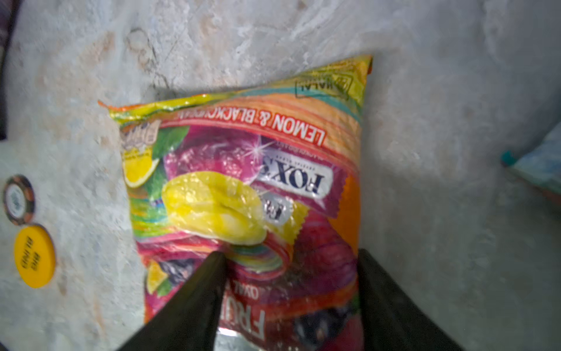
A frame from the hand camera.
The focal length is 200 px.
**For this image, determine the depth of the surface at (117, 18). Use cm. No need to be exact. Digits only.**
14

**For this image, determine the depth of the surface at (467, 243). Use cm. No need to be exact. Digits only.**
9

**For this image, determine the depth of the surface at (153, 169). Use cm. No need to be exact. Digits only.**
9

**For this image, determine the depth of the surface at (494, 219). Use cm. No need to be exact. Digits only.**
9

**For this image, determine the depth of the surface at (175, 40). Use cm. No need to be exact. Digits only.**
13

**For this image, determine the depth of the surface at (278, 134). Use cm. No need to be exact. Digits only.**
8

